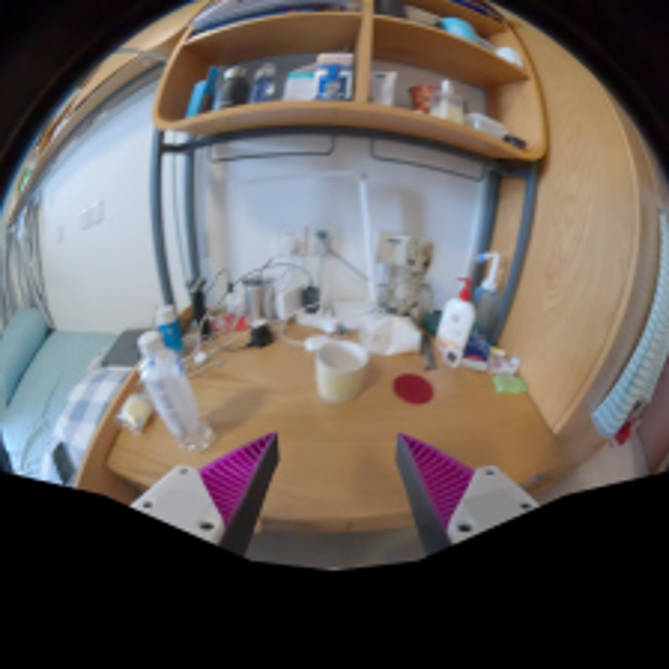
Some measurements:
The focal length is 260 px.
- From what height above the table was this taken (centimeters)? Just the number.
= 35.8
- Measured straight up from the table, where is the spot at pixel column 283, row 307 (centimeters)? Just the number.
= 6.6
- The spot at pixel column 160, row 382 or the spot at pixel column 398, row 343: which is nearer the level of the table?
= spot at pixel column 398, row 343
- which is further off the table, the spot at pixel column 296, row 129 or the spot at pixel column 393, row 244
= spot at pixel column 296, row 129
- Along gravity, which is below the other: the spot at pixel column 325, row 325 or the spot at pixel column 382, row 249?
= spot at pixel column 325, row 325
